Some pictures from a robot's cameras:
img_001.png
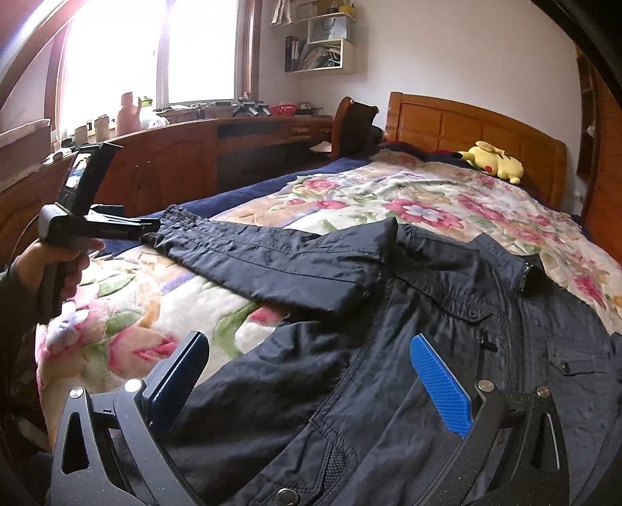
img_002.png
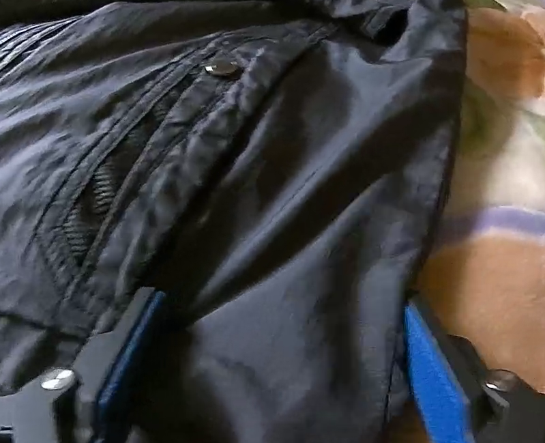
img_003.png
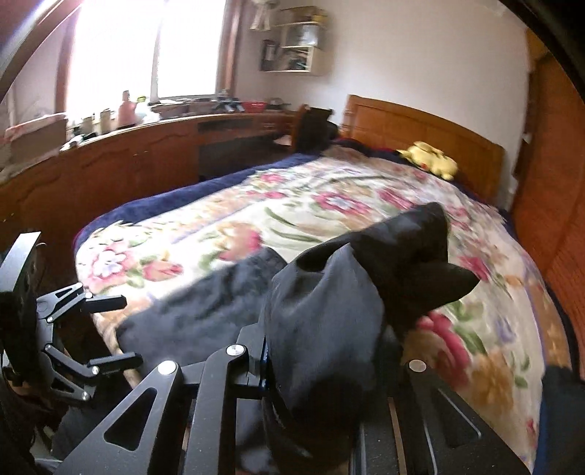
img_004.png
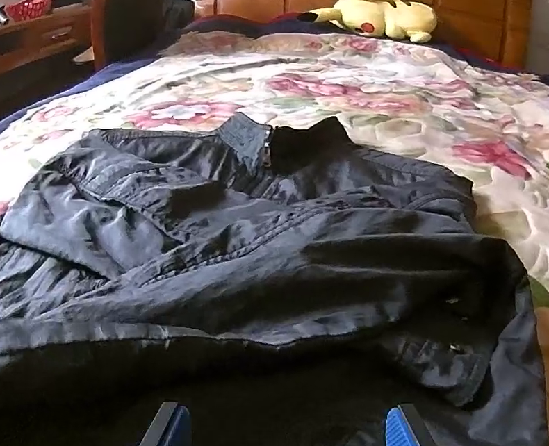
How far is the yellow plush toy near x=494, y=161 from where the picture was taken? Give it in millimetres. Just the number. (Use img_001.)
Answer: 1020
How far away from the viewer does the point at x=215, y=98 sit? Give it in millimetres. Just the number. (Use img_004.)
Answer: 839
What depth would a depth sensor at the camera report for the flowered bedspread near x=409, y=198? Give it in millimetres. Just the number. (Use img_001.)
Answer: 650
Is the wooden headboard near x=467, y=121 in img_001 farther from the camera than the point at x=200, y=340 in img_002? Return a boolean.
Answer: True
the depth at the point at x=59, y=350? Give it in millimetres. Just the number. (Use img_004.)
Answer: 181
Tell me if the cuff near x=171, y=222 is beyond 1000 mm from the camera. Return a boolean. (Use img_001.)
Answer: False
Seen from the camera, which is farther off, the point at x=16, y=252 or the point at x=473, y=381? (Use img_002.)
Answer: point at x=16, y=252
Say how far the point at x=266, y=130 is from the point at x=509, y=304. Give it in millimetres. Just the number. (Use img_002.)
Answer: 111
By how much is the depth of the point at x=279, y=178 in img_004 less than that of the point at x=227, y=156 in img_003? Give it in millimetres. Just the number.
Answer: 1005
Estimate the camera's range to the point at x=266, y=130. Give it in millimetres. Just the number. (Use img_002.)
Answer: 163
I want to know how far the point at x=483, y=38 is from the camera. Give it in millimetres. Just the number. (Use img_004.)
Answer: 1526
